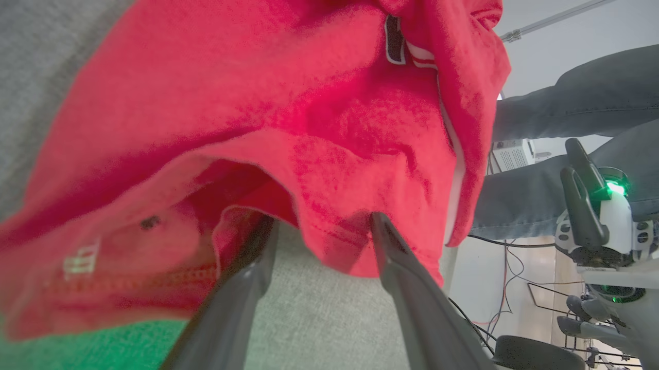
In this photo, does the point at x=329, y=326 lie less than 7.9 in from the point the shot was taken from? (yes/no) yes
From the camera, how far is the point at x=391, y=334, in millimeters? 144
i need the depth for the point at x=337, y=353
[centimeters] 11.8
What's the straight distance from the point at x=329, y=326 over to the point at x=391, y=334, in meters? 0.050
